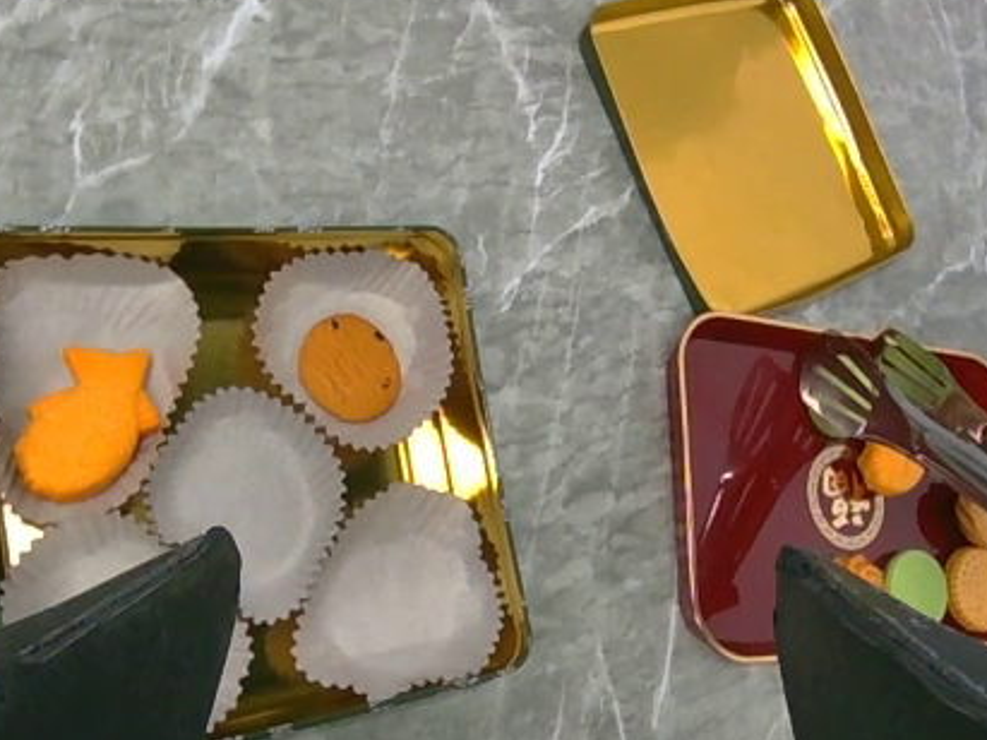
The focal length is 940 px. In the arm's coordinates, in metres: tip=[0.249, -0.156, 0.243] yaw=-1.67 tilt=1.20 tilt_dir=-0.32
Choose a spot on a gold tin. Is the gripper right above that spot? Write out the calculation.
Gold tin: at (205, 241)
Going straight down, the gripper lands at: (221, 635)
Gap right in the picture: about -0.025 m
Gap up in the picture: about 0.134 m
Picture right, in the arm's axes = (cos(yaw), sin(yaw)) = (cos(-1.67), sin(-1.67)) = (-0.099, -0.995)
Picture up, in the arm's axes = (-sin(yaw), cos(yaw)) = (0.995, -0.099)
Move = gap right * picture right + gap up * picture up = -0.025 * (-0.099, -0.995) + 0.134 * (0.995, -0.099) = (0.136, 0.012) m
New position = tip + move = (0.249, -0.156) + (0.136, 0.012) = (0.385, -0.144) m
Distance to move = sqrt(0.136^2 + 0.012^2) = 0.137 m
Lined up (within 0.02 m)? 0.137 >= 0.02, so no
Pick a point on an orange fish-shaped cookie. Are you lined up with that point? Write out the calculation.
Orange fish-shaped cookie: at (87, 424)
Going straight down, the gripper lands at: (221, 635)
Gap right in the picture: about -0.054 m
Gap up in the picture: about 0.067 m
Picture right, in the arm's axes = (cos(yaw), sin(yaw)) = (cos(-1.67), sin(-1.67)) = (-0.099, -0.995)
Picture up, in the arm's axes = (-sin(yaw), cos(yaw)) = (0.995, -0.099)
Move = gap right * picture right + gap up * picture up = -0.054 * (-0.099, -0.995) + 0.067 * (0.995, -0.099) = (0.072, 0.047) m
New position = tip + move = (0.249, -0.156) + (0.072, 0.047) = (0.321, -0.109) m
Distance to move = sqrt(0.072^2 + 0.047^2) = 0.086 m
Lined up (within 0.02 m)? 0.086 >= 0.02, so no
